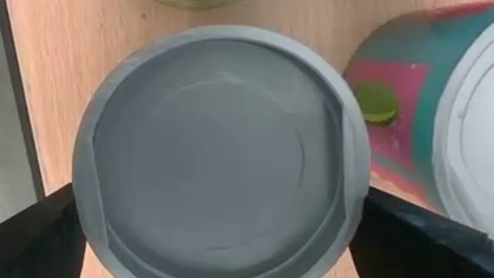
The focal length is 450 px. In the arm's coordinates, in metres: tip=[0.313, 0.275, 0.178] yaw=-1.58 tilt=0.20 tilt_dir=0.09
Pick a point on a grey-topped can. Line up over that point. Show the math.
Grey-topped can: at (217, 166)
Spot straight below the gripper: (224, 197)
Gap right in the image ≈ -0.002 m
Gap up in the image ≈ 0.010 m
Image right, in the arm's axes = (cos(yaw), sin(yaw)) = (cos(-1.58), sin(-1.58)) = (-0.009, -1.000)
Image up, in the arm's axes = (-sin(yaw), cos(yaw)) = (1.000, -0.009)
Move = gap right * image right + gap up * image up = -0.002 * (-0.009, -1.000) + 0.010 * (1.000, -0.009) = (0.010, 0.002) m
Goal = tip + move = (0.313, 0.275) + (0.010, 0.002) = (0.323, 0.277) m
Distance to move = sqrt(0.010^2 + 0.002^2) = 0.010 m
Lined up already (within 0.02 m)? 0.010 < 0.02, so yes
